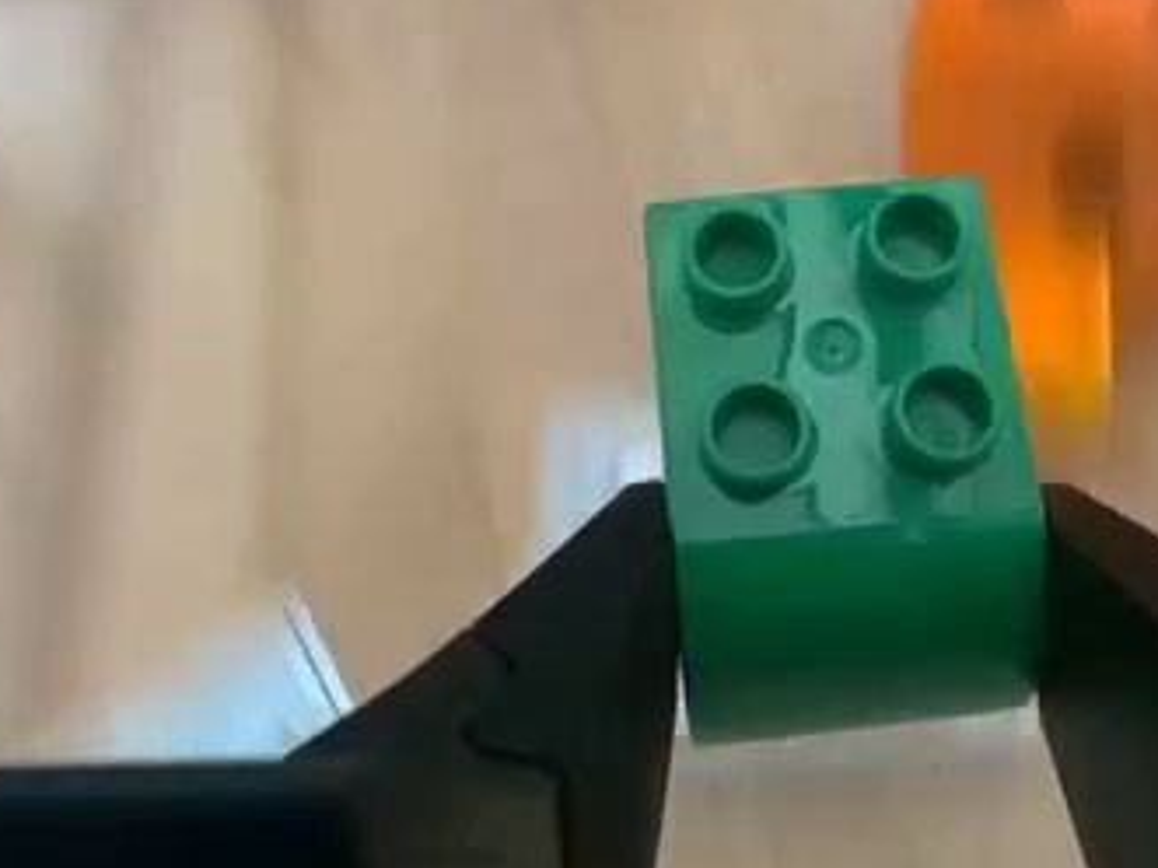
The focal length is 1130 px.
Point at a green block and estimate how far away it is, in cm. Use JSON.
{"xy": [844, 456], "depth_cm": 9.6}
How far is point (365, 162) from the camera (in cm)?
33.1
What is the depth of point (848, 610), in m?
0.10
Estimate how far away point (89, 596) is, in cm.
25.0
